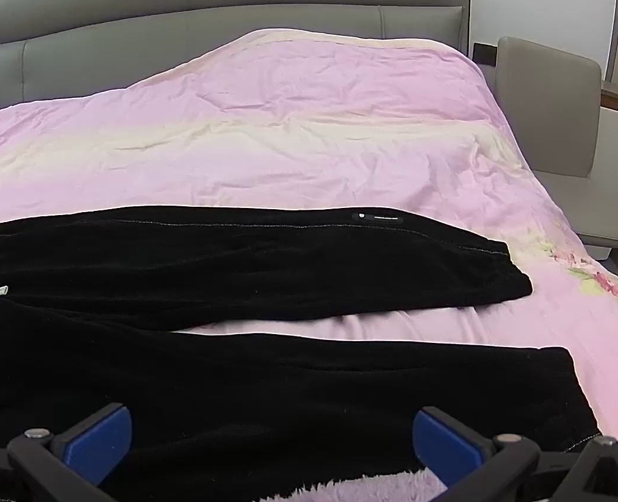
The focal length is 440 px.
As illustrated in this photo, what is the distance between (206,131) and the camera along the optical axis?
905 millimetres

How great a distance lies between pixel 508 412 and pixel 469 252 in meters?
0.254

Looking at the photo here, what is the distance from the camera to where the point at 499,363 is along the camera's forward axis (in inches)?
14.69

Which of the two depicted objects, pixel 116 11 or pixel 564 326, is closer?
pixel 564 326

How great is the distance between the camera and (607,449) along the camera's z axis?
7.2 centimetres

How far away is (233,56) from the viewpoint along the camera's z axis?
116.6cm

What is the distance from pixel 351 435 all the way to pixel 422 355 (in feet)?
0.355

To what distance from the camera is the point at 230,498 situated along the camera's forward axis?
11.33 inches

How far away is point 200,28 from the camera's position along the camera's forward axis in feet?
4.215

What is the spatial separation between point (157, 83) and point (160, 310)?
3.239ft

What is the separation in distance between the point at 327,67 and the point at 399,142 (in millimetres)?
392

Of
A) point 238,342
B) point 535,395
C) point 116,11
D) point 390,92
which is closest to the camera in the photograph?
point 535,395

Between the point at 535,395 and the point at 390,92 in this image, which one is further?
the point at 390,92

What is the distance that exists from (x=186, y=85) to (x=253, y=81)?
0.664 ft

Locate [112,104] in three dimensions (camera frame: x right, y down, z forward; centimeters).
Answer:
(-51.7, -40.9, 105.4)

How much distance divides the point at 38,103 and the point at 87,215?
0.751 meters

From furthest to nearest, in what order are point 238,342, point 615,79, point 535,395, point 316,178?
point 615,79 > point 316,178 > point 238,342 > point 535,395

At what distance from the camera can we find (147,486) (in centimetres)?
29.3

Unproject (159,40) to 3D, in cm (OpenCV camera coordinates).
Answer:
(-47.7, -71.5, 128.3)

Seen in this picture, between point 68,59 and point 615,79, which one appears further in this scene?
point 615,79

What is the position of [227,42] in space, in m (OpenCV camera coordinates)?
(-0.248, -0.681, 1.293)

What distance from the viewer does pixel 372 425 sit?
0.336 meters

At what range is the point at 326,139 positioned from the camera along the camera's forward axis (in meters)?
0.868
